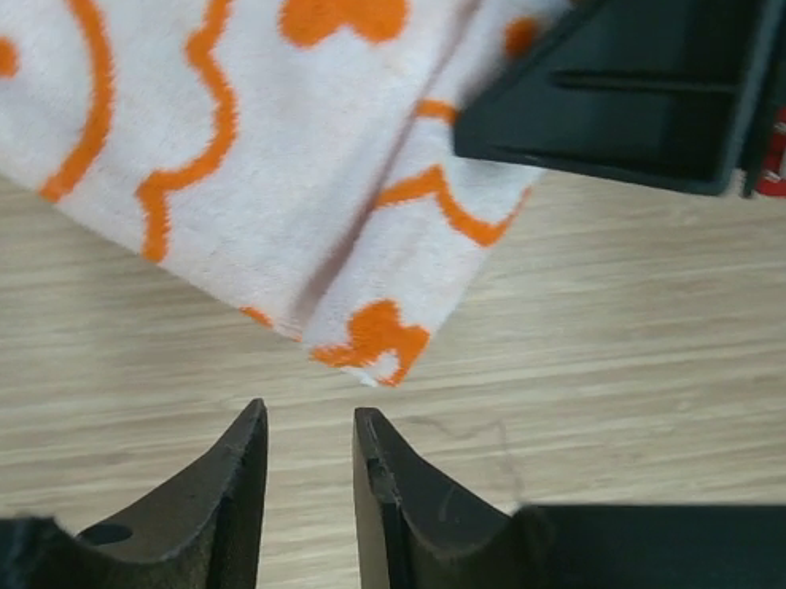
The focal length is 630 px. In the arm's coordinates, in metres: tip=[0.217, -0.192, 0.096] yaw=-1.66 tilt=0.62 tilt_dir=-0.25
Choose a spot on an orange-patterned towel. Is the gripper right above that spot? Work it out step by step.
Orange-patterned towel: at (237, 118)
Where the gripper would land: (291, 341)
Gap right in the picture ≈ -0.017 m
Gap up in the picture ≈ 0.073 m
Picture right, in the arm's axes = (cos(yaw), sin(yaw)) = (cos(-1.66), sin(-1.66)) = (-0.089, -0.996)
Picture up, in the arm's axes = (-sin(yaw), cos(yaw)) = (0.996, -0.089)
Move = gap right * picture right + gap up * picture up = -0.017 * (-0.089, -0.996) + 0.073 * (0.996, -0.089) = (0.074, 0.010) m
Goal = tip + move = (0.217, -0.192) + (0.074, 0.010) = (0.291, -0.182) m
Distance to move = sqrt(0.074^2 + 0.010^2) = 0.075 m
Lined up (within 0.02 m)? 0.075 >= 0.02, so no
